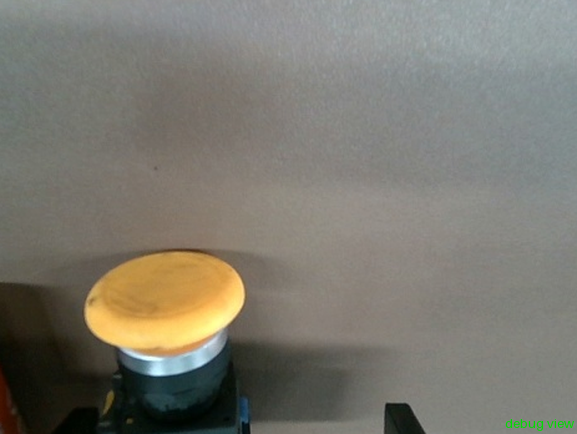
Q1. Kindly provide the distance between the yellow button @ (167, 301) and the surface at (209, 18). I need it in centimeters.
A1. 6.9 cm.

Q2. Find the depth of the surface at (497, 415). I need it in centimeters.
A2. 17.4 cm.

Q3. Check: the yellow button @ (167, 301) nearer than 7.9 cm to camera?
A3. No.

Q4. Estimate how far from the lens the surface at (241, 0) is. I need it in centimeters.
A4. 11.6 cm.

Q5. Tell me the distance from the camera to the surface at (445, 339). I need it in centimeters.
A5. 15.9 cm.

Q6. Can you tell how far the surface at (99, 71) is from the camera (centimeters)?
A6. 11.7 cm.

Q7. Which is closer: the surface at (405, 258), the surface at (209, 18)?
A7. The surface at (209, 18).

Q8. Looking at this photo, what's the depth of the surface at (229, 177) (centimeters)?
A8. 13.1 cm.

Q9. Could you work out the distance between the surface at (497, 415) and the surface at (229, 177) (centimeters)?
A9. 13.1 cm.

